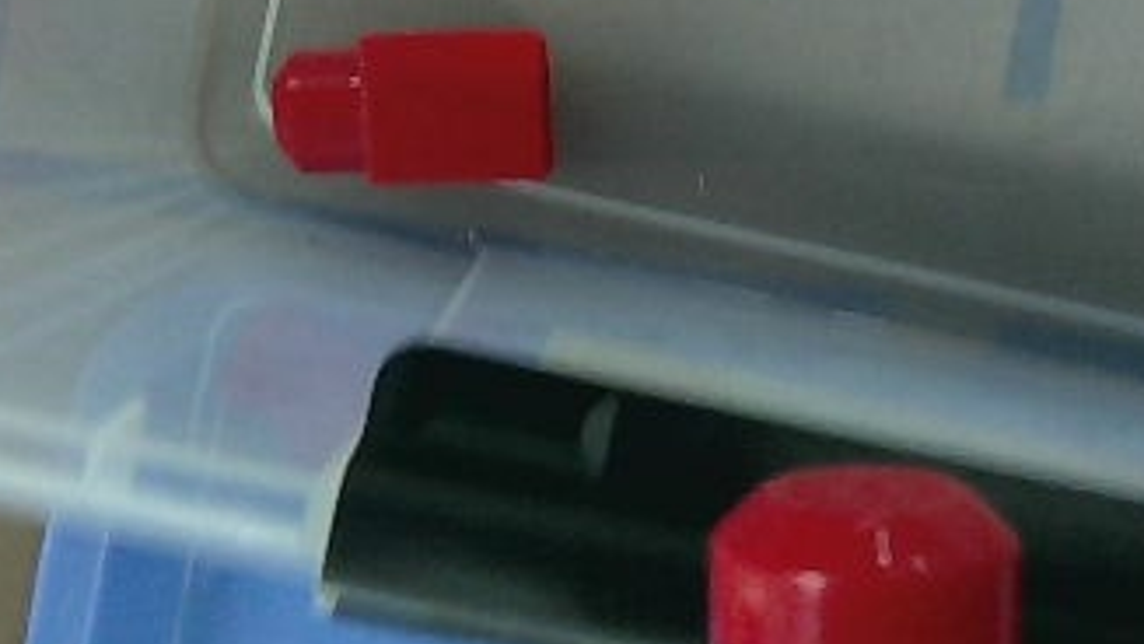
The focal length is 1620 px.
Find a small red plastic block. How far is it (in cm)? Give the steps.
Position in the image: (442, 106)
Endpoints: (274, 108), (551, 108)
Apparent size = 551 - 274 = 277 px
True size ≈ 5.7 cm
Depth = focal length * true size / apparent size = 1620 * 5.7 / 277 = 33.3 cm
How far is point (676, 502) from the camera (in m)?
0.207
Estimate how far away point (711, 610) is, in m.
0.149
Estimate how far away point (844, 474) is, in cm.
15.7
